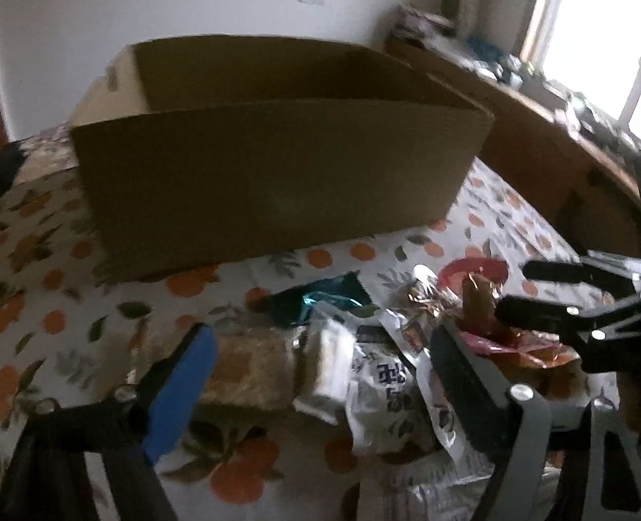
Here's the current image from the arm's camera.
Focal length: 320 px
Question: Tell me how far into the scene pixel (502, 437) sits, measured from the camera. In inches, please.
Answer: 2.4 inches

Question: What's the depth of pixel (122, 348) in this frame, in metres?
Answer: 0.168 metres

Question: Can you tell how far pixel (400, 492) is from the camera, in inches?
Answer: 4.9 inches

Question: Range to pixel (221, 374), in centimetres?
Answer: 15.7 centimetres

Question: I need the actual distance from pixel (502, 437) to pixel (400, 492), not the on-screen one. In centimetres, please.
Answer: 9.9 centimetres

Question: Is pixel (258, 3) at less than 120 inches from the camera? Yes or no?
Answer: yes

